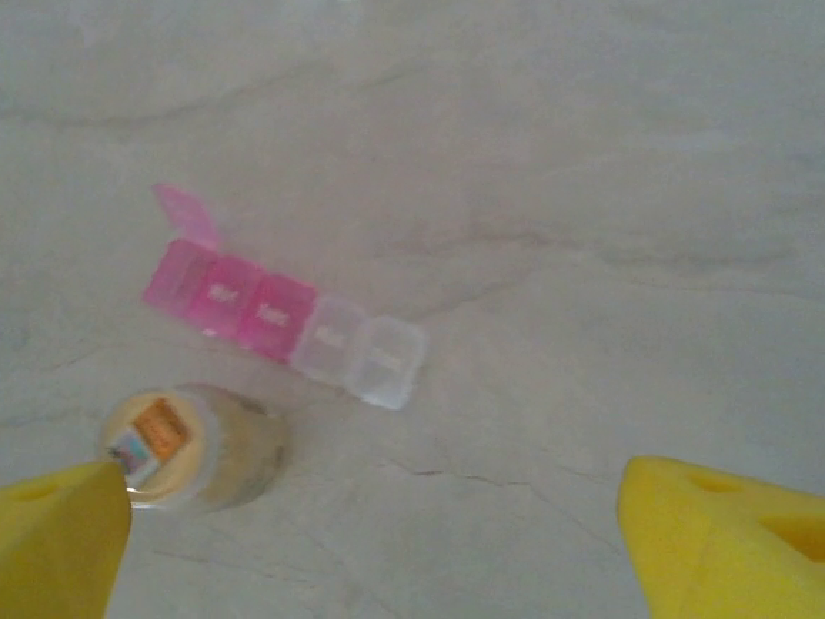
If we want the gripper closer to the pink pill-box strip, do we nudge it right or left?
Left.
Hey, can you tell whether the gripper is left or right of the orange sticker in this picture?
Right.
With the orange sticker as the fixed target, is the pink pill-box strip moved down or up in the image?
Down.
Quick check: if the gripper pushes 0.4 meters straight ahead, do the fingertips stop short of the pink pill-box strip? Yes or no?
No.
